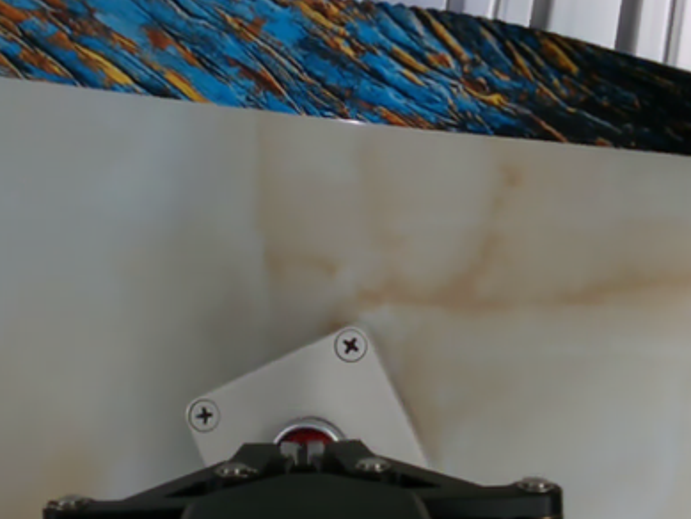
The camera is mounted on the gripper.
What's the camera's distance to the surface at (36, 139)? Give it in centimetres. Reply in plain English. From the lens, the surface at (36, 139) is about 39.5 cm away.
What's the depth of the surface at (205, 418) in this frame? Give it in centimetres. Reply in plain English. The distance between the lens and the surface at (205, 418) is 29.7 cm.
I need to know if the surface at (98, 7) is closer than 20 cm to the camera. no
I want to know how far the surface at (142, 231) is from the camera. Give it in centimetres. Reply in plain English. The depth at the surface at (142, 231) is 38.9 cm.
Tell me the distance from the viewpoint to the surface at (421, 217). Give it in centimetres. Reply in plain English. The estimated depth of the surface at (421, 217) from the camera is 38.2 cm.
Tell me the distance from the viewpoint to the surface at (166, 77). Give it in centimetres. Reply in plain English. From the look of it, the surface at (166, 77) is 39.4 cm from the camera.
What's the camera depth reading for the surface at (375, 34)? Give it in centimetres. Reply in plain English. The range from the camera to the surface at (375, 34) is 38.8 cm.
